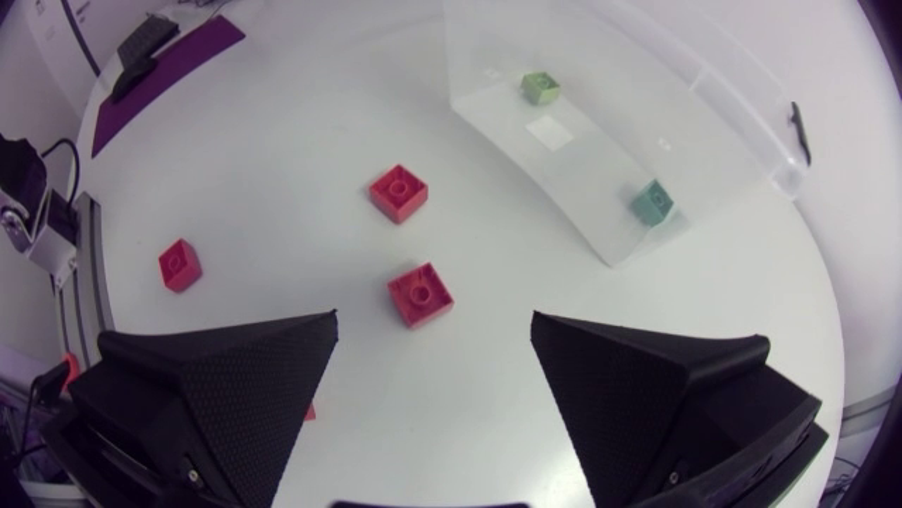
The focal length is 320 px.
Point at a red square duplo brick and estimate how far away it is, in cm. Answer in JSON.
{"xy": [420, 297], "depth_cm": 20.6}
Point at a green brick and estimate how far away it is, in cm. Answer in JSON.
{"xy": [540, 86], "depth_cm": 30.5}
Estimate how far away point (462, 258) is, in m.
0.235
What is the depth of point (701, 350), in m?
0.043
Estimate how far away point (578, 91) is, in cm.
32.3
